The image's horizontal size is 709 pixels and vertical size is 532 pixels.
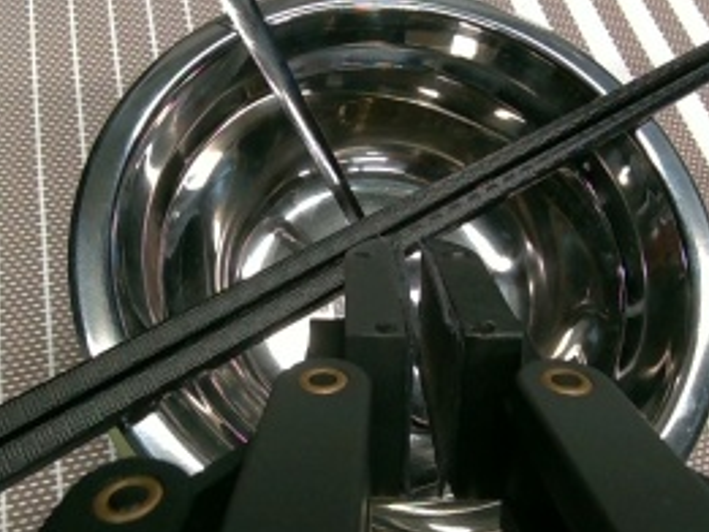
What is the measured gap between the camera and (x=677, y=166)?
137 millimetres

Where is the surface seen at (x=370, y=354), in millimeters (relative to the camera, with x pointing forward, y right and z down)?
(76, 2, 11)

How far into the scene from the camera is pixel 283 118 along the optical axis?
152 millimetres

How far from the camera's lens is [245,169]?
0.506 feet

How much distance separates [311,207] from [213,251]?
0.031 metres

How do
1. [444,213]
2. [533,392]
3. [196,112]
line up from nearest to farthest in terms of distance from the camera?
[533,392] < [444,213] < [196,112]

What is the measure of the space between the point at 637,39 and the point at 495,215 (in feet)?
0.372

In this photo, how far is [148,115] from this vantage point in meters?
0.124

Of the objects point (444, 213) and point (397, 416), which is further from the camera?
point (444, 213)

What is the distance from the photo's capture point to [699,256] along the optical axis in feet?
0.417

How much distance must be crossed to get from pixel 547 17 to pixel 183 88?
15.5 cm

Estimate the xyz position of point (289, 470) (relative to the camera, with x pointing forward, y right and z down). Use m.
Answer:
(0.059, -0.006, 0.020)

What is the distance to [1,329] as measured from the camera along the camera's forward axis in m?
0.153

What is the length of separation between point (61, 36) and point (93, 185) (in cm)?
10.7

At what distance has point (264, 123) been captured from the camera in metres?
0.151

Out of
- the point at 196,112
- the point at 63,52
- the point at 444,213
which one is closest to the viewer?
the point at 444,213

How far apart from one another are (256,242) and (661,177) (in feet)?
0.335

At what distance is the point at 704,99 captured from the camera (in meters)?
0.216

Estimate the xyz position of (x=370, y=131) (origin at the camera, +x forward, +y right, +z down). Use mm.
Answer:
(168, 5, -38)

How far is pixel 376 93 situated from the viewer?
0.160 meters

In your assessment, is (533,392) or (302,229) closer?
(533,392)

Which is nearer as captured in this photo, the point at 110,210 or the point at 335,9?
the point at 110,210
